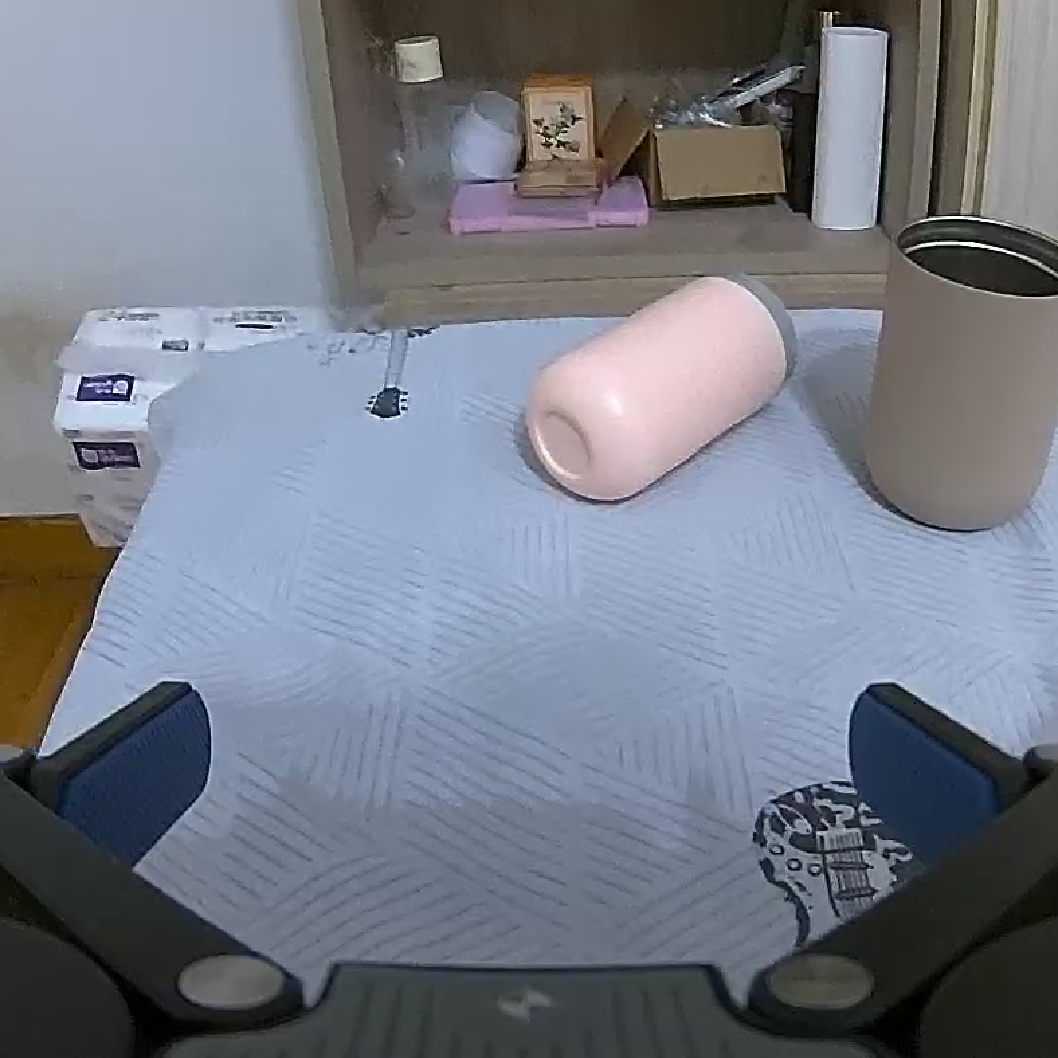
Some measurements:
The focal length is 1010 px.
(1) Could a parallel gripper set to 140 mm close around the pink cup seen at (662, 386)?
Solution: yes
